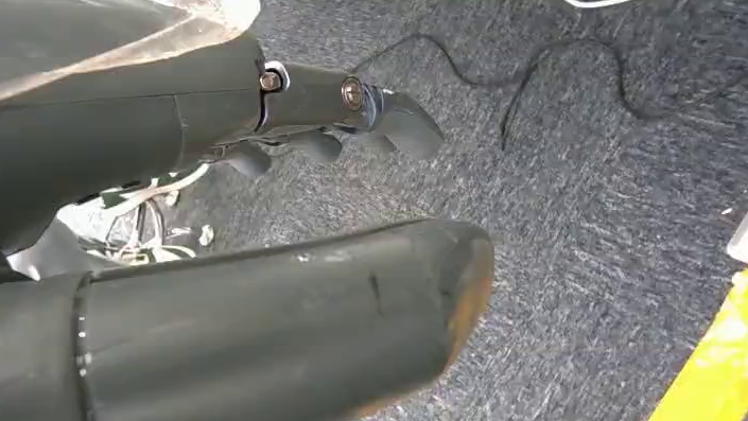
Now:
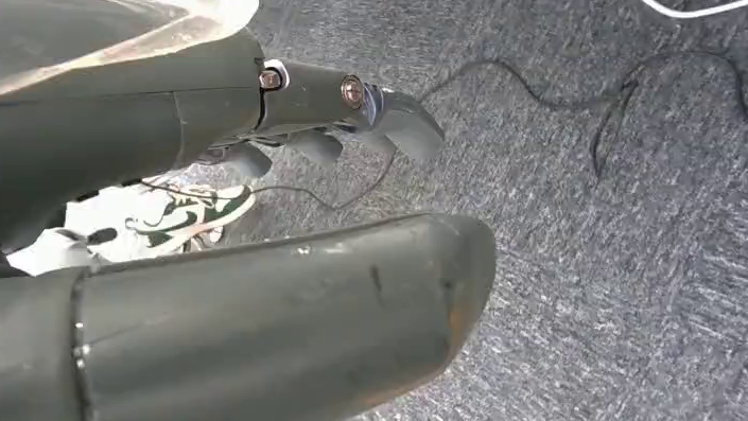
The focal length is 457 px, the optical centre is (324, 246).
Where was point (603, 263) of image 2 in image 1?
[503, 229]
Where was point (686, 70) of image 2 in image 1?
[582, 56]
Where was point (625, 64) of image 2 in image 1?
[534, 47]
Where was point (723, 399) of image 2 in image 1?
[583, 344]
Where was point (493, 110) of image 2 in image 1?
[423, 86]
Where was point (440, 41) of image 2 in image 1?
[381, 16]
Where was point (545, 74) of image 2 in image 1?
[469, 53]
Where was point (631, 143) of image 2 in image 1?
[534, 121]
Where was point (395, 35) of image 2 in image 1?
[341, 8]
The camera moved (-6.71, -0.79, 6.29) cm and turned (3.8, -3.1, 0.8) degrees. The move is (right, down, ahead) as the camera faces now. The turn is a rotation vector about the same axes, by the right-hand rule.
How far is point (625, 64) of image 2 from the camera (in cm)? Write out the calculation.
In image 1: (534, 47)
Lens distortion: small
Corrected for the turn = (534, 47) rotated by (-3.8, 3.1, -0.8) degrees = (556, 74)
Shift in x = 556 − 625 = -69 px
Pixels from centre = 556 − 324 = 232 px
Depth = (focal length × move right − pixels from centre × move ahead) ÷ shift = (457 × (-6.71) − 232 × 6.29) ÷ (-69) = (-3066.47 − 1459.28) ÷ (-69) = -4525.75 ÷ (-69) = 65.6 cm
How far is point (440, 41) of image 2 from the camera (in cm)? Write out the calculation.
In image 1: (381, 16)
Lens distortion: small
Corrected for the turn = (381, 16) rotated by (-3.8, 3.1, -0.8) degrees = (401, 50)
Shift in x = 401 − 440 = -39 px
Pixels from centre = 401 − 324 = 77 px
Depth = (focal length × move right − pixels from centre × move ahead) ÷ shift = (457 × (-6.71) − 77 × 6.29) ÷ (-39) = (-3066.47 − 484.33) ÷ (-39) = -3550.8 ÷ (-39) = 91.0 cm
